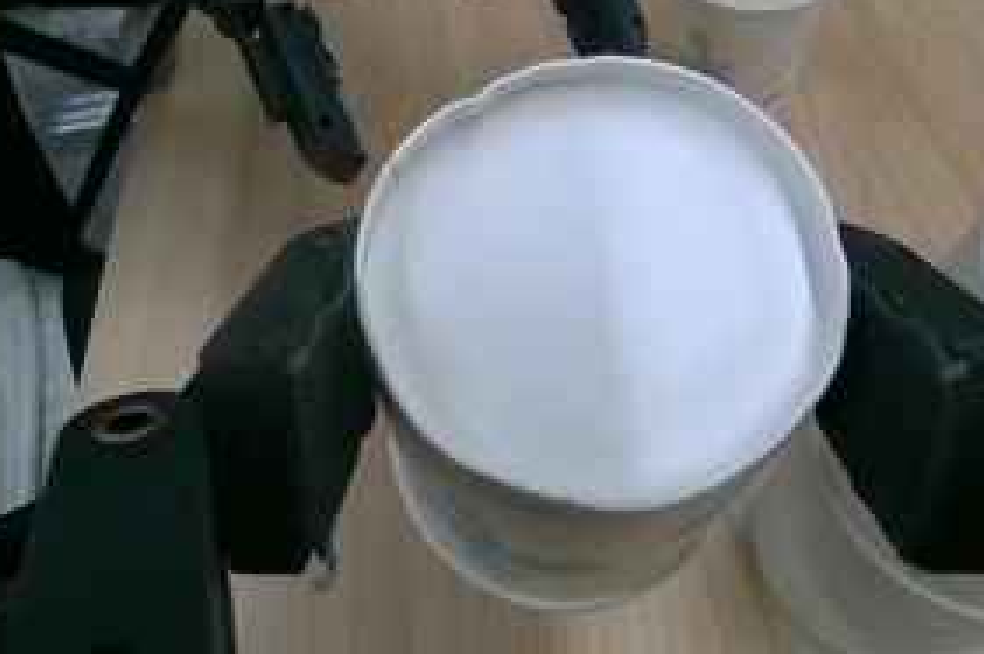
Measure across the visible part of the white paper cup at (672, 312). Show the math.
Actual size ≈ 5.0 cm
Opposite edges: (382, 378), (846, 274)
Size in pixels = sqrt((846 - 382)^2 + (378 - 274)^2) = 476 px
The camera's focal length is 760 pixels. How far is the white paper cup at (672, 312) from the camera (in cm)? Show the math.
Depth = focal length * actual size / size in pixels = 760 * 5.0 / 476 = 8.0 cm
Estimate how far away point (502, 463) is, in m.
0.074
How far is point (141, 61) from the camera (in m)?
0.411
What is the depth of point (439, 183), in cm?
8.9
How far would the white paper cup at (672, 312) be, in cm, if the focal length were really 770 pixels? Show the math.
Depth = focal length * actual size / size in pixels = 770 * 5.0 / 476 = 8.1 cm
